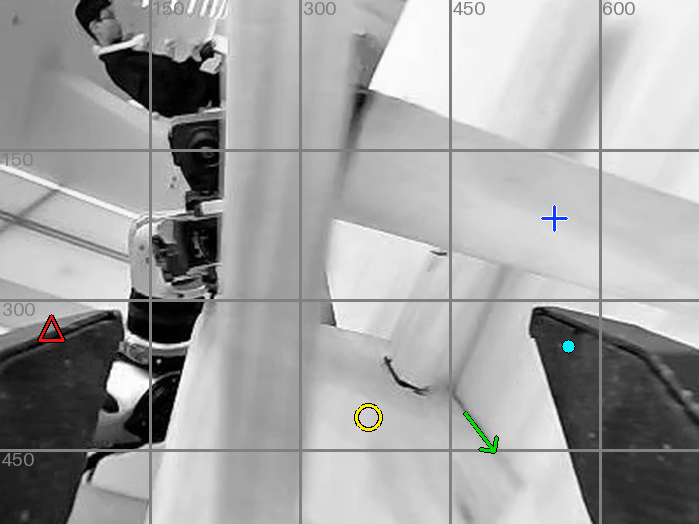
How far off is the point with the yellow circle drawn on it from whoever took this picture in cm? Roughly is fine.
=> It's about 25 centimeters away.
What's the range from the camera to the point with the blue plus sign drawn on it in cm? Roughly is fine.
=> It's about 13 centimeters away.
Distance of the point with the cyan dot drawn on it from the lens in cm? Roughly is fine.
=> Its depth is about 9 centimeters.
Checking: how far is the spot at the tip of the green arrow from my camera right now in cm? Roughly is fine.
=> 26 centimeters.
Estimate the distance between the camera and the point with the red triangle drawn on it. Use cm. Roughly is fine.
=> I'd estimate 8 centimeters.
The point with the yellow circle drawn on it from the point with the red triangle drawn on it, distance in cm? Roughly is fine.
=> My estimate is 19 centimeters.
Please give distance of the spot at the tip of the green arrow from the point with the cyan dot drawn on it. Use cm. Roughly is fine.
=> The distance is about 18 centimeters.
